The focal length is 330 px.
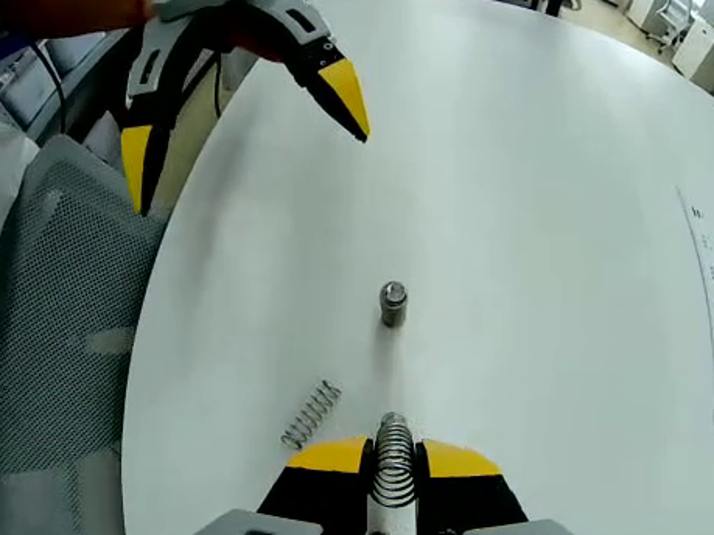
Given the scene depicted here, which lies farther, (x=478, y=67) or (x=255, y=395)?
(x=478, y=67)

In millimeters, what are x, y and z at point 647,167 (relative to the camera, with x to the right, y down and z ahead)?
(349, -131, 272)

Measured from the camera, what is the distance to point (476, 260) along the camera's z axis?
0.241m

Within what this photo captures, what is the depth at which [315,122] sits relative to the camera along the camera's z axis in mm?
312

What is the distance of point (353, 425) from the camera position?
0.202 m

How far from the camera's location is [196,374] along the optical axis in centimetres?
22.3

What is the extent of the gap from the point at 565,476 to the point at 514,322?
12.8 cm

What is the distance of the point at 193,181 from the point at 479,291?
28.4cm

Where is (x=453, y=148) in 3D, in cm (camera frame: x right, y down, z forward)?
(8.8, -11.3, 28.6)

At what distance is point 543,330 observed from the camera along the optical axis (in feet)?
0.705

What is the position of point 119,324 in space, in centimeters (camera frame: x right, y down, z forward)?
(-23.2, 5.1, 25.6)

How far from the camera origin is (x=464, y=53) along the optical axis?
1.169 feet

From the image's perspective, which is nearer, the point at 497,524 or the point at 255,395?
the point at 497,524

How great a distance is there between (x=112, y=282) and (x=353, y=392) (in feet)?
0.804

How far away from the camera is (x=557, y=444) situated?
18.1 cm

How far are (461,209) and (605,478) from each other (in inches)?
10.07

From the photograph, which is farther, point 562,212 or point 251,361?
point 562,212

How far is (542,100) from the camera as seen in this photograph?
0.315 m

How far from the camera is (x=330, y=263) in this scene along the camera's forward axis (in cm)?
24.9

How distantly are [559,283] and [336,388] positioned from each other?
0.189 metres

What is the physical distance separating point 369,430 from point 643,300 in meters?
0.262

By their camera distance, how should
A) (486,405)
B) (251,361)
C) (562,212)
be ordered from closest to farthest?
(486,405) < (251,361) < (562,212)

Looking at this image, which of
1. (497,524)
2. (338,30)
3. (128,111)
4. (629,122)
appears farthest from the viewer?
(338,30)
